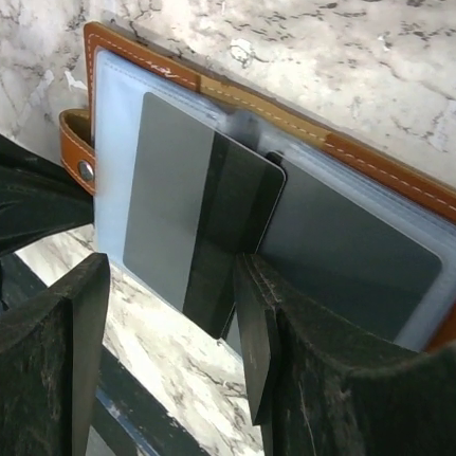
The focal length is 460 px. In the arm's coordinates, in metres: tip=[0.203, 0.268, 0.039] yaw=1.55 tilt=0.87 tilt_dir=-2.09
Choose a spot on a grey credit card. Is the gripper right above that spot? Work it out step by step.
Grey credit card: pixel (208, 185)
Spot straight below the gripper: (207, 242)
Error right in the picture ~ 0.001 m
Error up in the picture ~ 0.023 m
Picture right, in the arm's axes = (cos(yaw), sin(yaw)) = (cos(1.55), sin(1.55)) = (0.021, 1.000)
Picture up, in the arm's axes = (-sin(yaw), cos(yaw)) = (-1.000, 0.021)
Move = error right * picture right + error up * picture up = 0.001 * (0.021, 1.000) + 0.023 * (-1.000, 0.021) = (-0.023, 0.001) m
Goal = tip + move = (0.203, 0.268) + (-0.023, 0.001) = (0.180, 0.269) m
Length of the move = sqrt((-0.023)**2 + 0.001**2) = 0.023 m
Lined up (within 0.02 m)? 0.023 >= 0.02, so no
